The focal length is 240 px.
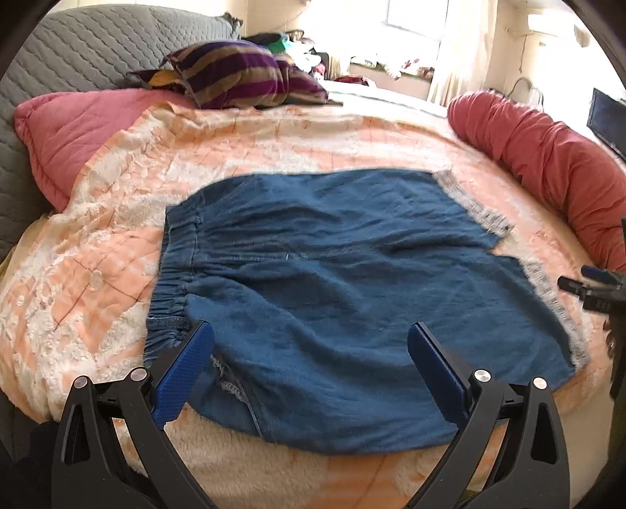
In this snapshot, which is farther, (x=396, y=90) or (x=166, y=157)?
(x=396, y=90)

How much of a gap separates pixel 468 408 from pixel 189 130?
0.597 meters

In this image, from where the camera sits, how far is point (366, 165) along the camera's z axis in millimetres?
417

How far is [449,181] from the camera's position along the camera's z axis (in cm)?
42.2

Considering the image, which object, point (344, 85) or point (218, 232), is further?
point (344, 85)

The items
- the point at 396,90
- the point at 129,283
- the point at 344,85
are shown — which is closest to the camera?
the point at 129,283

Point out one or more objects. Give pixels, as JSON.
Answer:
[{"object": "peach bedspread", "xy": [98, 255]}, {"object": "pink pillow", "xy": [67, 129]}, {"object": "long red bolster", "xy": [548, 165]}, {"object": "grey quilted headboard", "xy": [78, 43]}]

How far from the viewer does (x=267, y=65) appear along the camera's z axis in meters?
0.557

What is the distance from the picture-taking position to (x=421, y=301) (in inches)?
7.95

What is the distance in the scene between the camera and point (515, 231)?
33.1cm

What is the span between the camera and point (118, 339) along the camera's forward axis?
5.81 inches

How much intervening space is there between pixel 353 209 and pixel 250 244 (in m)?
0.140

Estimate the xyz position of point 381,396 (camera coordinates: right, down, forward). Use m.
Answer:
(0.048, 0.095, 0.140)

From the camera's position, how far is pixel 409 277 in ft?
0.722

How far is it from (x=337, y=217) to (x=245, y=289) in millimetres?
146

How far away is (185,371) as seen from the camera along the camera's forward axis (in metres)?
0.076

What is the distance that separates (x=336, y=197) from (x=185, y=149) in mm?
346

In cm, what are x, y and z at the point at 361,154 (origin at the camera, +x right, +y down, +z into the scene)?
(10.2, -20.8, 44.7)
